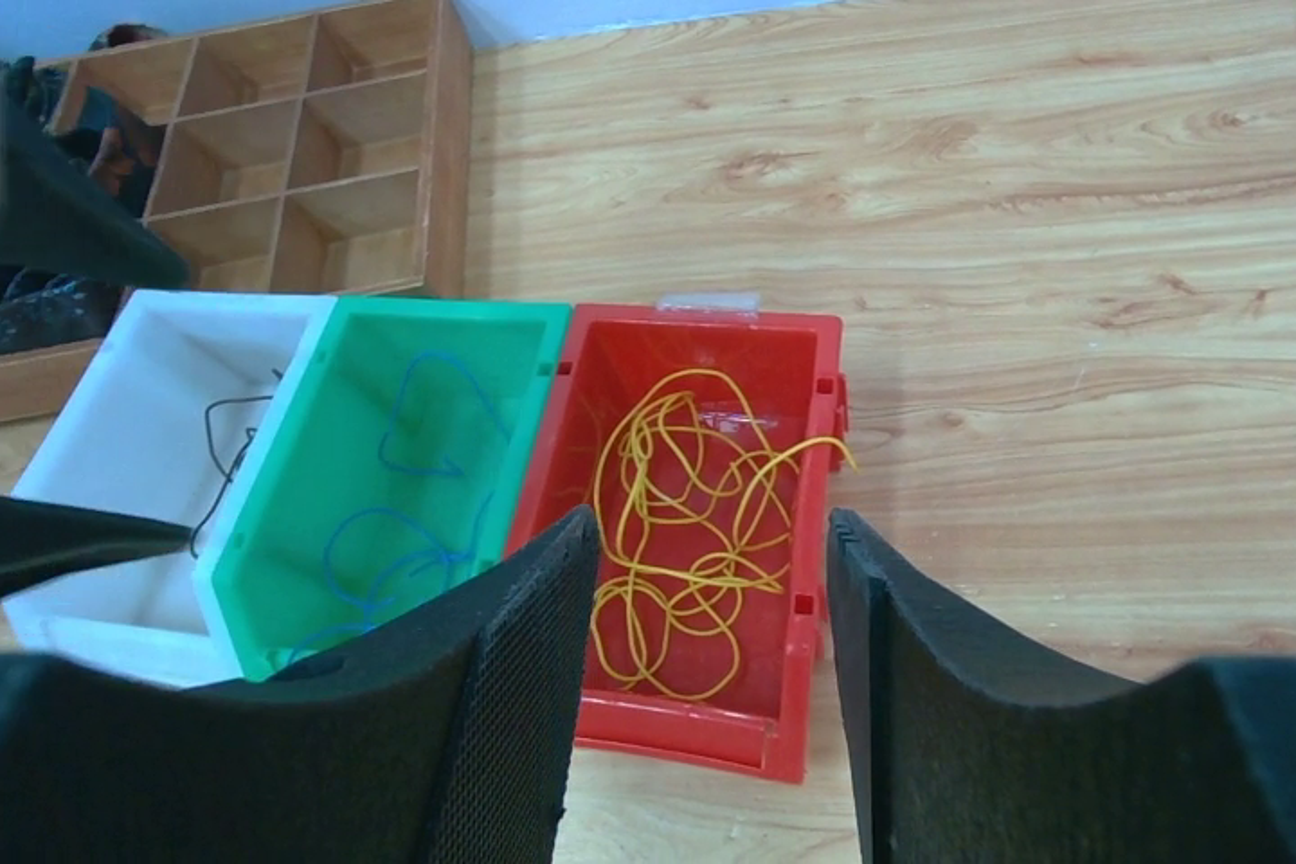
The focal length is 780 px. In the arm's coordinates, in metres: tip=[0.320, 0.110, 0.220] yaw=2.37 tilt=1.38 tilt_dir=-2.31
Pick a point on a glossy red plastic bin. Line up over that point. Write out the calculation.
Glossy red plastic bin: at (738, 729)
Where the gripper would land: (788, 677)
Offset right in the image ≈ -0.021 m
Offset up in the image ≈ -0.012 m
Image right, in the arm's axes = (cos(yaw), sin(yaw)) = (cos(2.37), sin(2.37)) = (-0.717, 0.697)
Image up, in the arm's axes = (-sin(yaw), cos(yaw)) = (-0.697, -0.717)
Move = offset right × image right + offset up × image up = -0.021 × (-0.717, 0.697) + (-0.012) × (-0.697, -0.717) = (0.023, -0.006) m
New position = tip + move = (0.320, 0.110) + (0.023, -0.006) = (0.343, 0.104) m
Distance to move = √(0.023² + (-0.006)²) = 0.024 m
Lined up before moving (within 0.02 m)? 0.024 ≥ 0.02, so no
